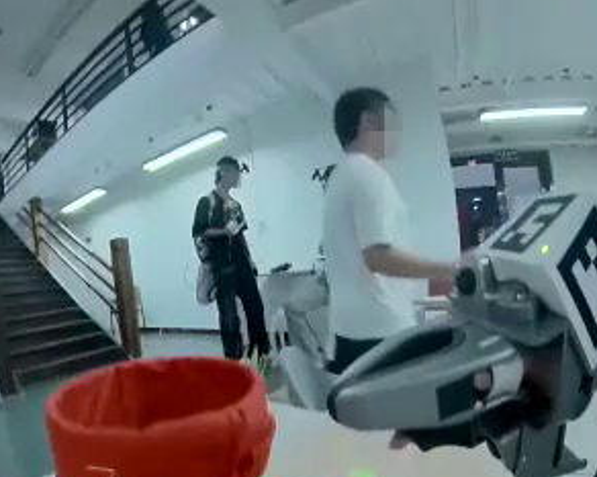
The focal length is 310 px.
1. Could you estimate how far the container near x=158, y=414 is from the camera? I need it in cm. No need to be exact.
26
2. Which is the far one, the surface at x=223, y=201 or the surface at x=293, y=447?
surface at x=223, y=201
3. The surface at x=95, y=136 — depth? I need it in cm. No need to be exact.
304
4. quick check: the surface at x=209, y=138 or the surface at x=11, y=428 closer to cam?
surface at x=11, y=428
